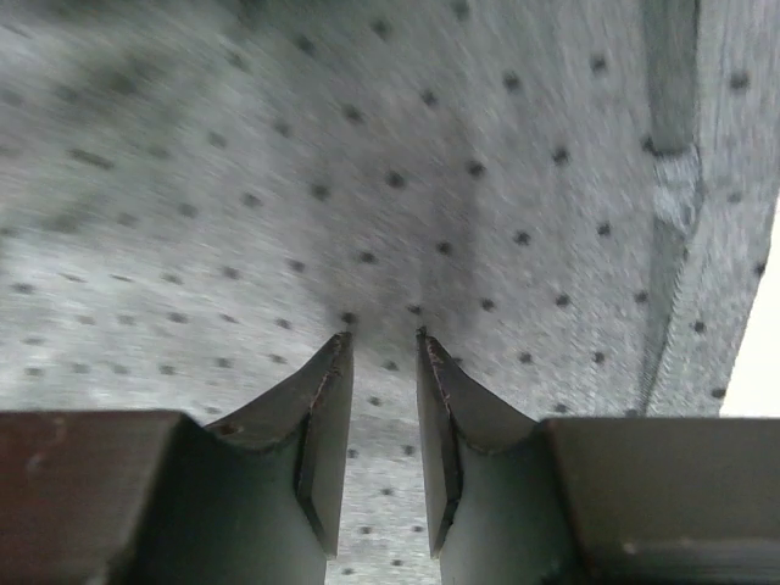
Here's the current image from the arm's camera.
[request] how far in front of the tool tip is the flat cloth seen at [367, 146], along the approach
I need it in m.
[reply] Looks like 0.027 m.
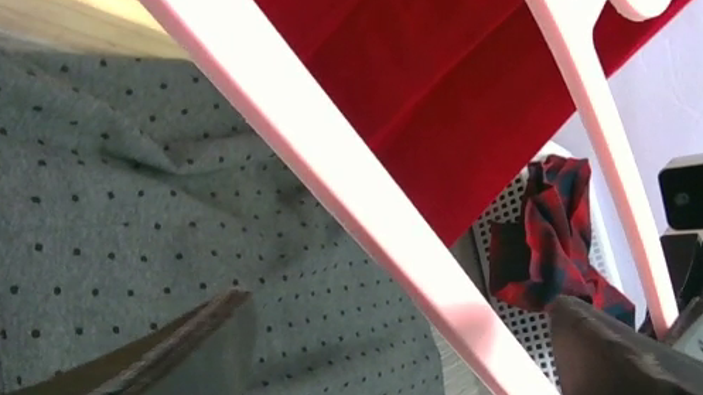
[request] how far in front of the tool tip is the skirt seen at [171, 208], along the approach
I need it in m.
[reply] Looks like 0.151 m.
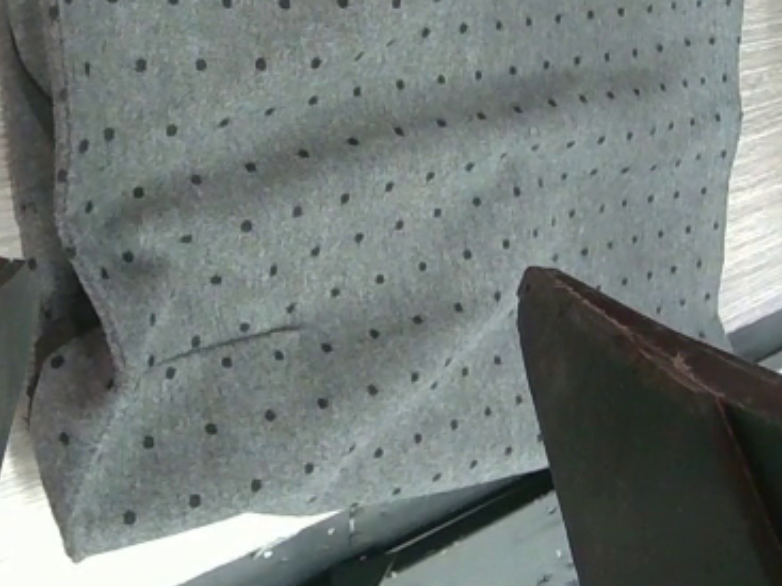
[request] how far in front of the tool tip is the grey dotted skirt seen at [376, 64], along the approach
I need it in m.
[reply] Looks like 0.151 m.
